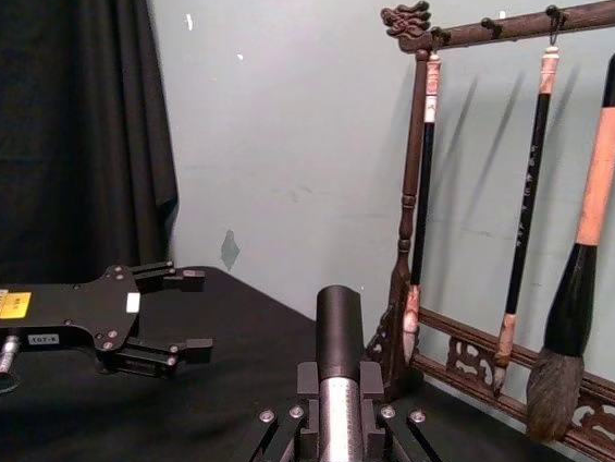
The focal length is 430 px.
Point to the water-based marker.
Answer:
(342, 339)

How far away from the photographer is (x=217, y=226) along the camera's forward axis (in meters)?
0.81

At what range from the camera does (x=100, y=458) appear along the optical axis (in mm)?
341

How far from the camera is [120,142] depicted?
875mm

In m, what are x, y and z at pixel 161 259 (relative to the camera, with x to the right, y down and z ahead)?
(-0.330, 0.066, 0.976)

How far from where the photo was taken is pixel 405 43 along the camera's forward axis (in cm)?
35.7

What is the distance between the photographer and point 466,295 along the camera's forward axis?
41.2 centimetres

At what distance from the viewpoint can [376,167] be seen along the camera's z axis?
1.592 ft

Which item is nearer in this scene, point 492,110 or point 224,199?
point 492,110

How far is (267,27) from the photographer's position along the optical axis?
24.05 inches

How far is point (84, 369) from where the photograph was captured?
1.529 ft

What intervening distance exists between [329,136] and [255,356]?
283 mm

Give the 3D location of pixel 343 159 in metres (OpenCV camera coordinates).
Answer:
(0.044, -0.087, 0.525)

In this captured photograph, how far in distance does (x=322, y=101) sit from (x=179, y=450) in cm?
41.2

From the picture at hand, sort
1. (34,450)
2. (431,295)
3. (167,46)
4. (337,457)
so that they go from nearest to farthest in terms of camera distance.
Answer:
(337,457), (34,450), (431,295), (167,46)

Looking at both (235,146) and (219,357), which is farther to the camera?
(235,146)

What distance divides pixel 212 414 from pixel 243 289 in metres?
0.32

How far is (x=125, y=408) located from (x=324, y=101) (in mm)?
404
